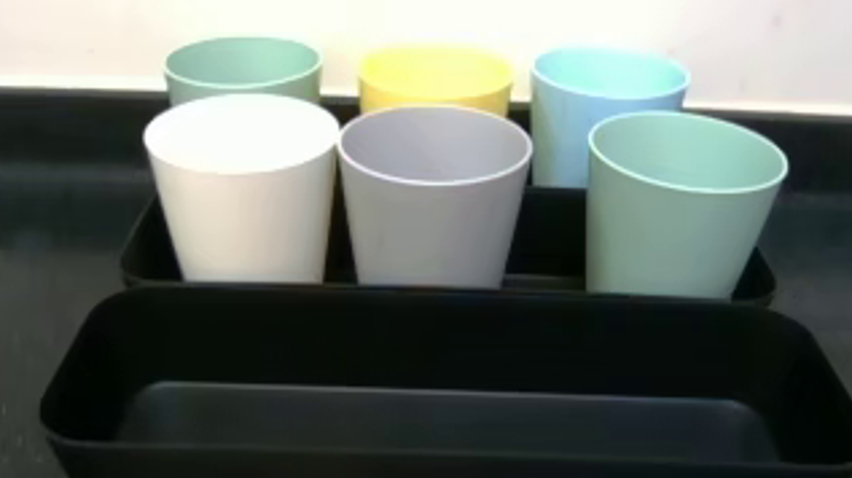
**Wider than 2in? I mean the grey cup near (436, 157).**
Yes

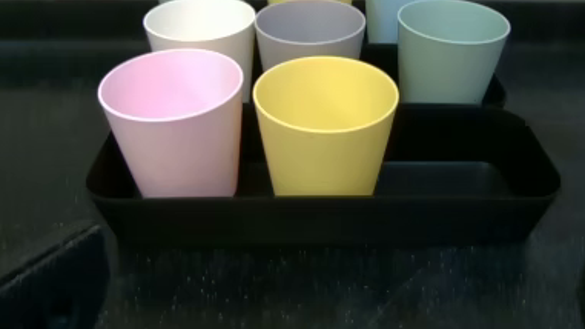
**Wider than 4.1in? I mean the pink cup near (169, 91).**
No

